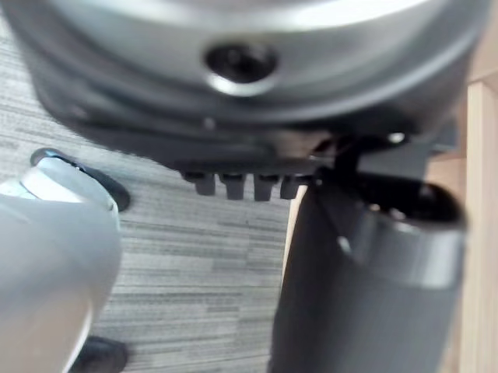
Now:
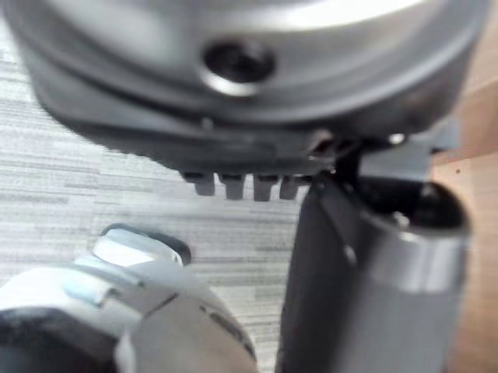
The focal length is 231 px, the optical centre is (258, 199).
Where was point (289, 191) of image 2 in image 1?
on the gripper
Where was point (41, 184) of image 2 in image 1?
out of view
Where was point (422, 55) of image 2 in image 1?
moved
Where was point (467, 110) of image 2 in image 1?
hidden
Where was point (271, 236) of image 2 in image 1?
[238, 218]
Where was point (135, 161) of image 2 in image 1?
hidden
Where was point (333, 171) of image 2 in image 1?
on the gripper
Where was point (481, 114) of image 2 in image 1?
hidden
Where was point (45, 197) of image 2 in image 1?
out of view
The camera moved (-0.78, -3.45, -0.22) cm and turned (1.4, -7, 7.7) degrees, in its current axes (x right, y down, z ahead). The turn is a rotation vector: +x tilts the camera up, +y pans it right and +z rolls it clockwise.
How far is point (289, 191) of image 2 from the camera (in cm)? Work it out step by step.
In image 1: it moves with the camera, so can't triangulate
Estimated depth ≈ 12.1 cm
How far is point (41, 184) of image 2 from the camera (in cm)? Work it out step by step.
In image 1: out of view, so can't triangulate
Estimated depth ≈ 49.2 cm
